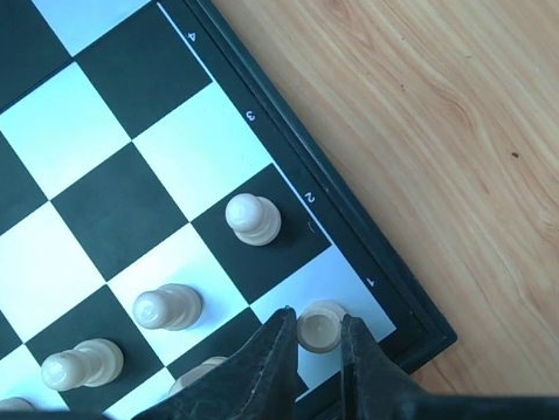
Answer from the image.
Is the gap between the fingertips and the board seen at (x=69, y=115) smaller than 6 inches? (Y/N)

Y

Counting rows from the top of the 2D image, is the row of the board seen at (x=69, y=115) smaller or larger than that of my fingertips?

smaller

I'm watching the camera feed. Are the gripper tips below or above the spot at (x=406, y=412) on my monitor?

above

